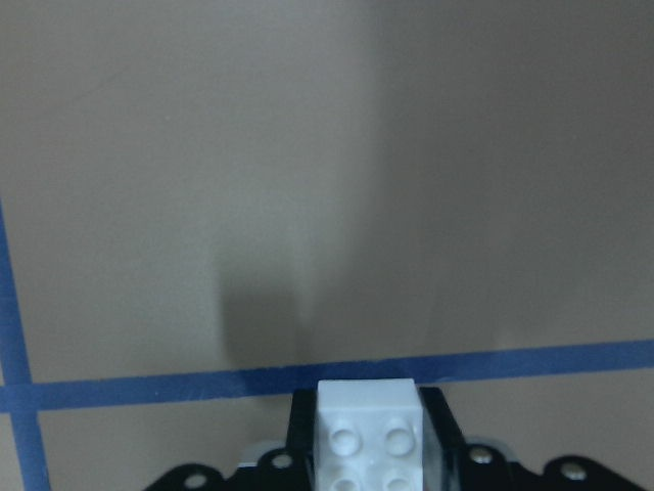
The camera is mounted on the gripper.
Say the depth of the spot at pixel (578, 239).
6.1 inches.
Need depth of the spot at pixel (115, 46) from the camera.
5.8 inches.
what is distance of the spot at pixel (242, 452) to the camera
6.5 inches.
